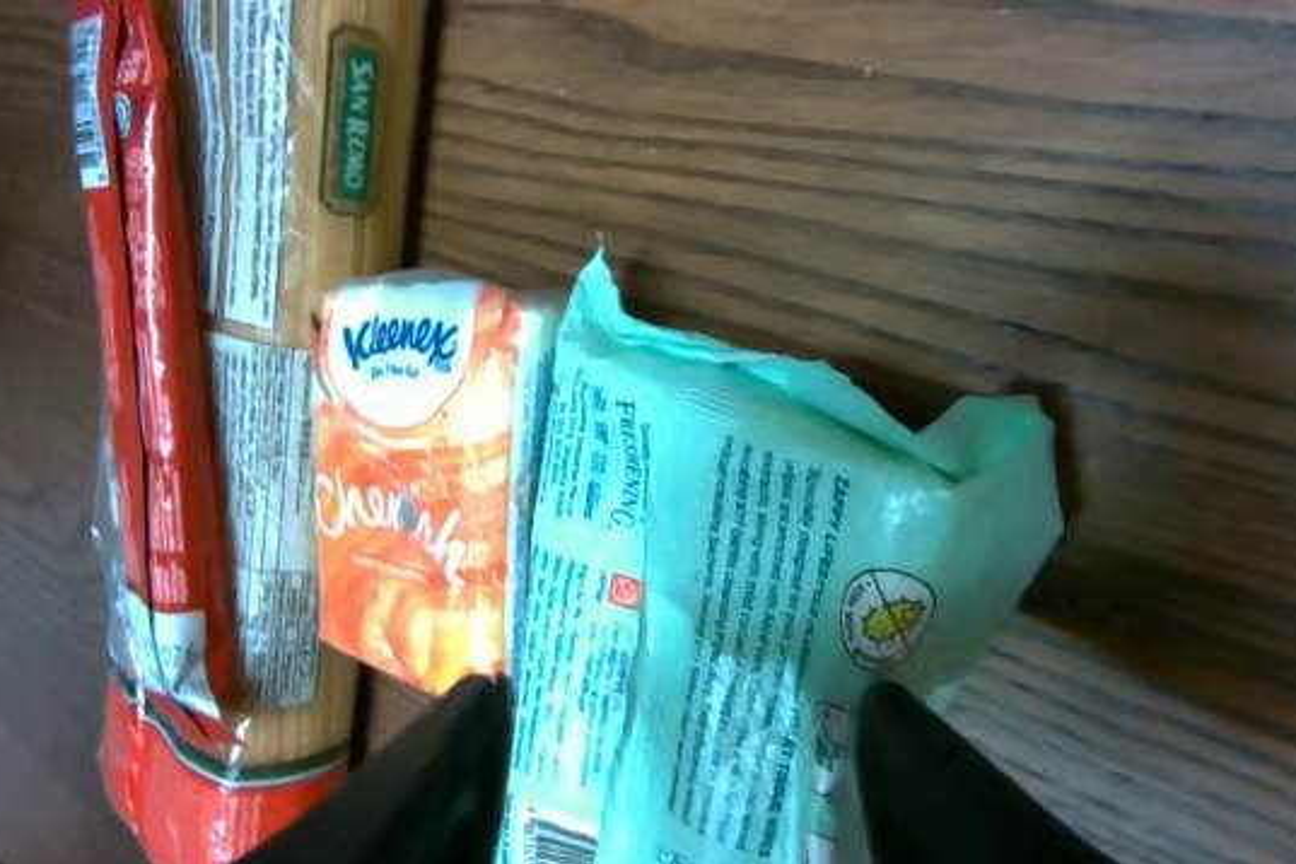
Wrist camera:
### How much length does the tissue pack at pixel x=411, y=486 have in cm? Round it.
8 cm

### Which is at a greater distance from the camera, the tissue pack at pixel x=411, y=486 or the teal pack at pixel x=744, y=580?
the tissue pack

